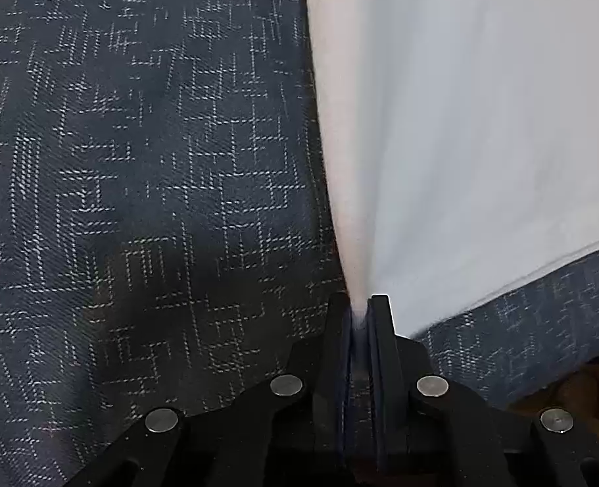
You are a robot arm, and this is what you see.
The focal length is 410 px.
hey which is further back, the white long-sleeved shirt at (486, 45) or the dark blue bed cover at (59, 111)
Answer: The farther one is the white long-sleeved shirt.
Report the depth value at the spot at (398, 309).
Answer: Roughly 14.7 cm.
Need depth of the spot at (542, 242) from the camera.
Answer: Its depth is about 17.6 cm.
What's the depth of the spot at (287, 335) in this frame?
Answer: The camera is 13.6 cm from the spot at (287, 335).
Is the spot at (514, 110) farther from the camera than the spot at (8, 258)? True or false?
Answer: True
Camera-to-spot at (12, 308) range?
Answer: Somewhere near 10.8 cm.
What distance separates the dark blue bed cover at (59, 111) from the white long-sleeved shirt at (486, 45)?
Answer: About 19.9 cm.
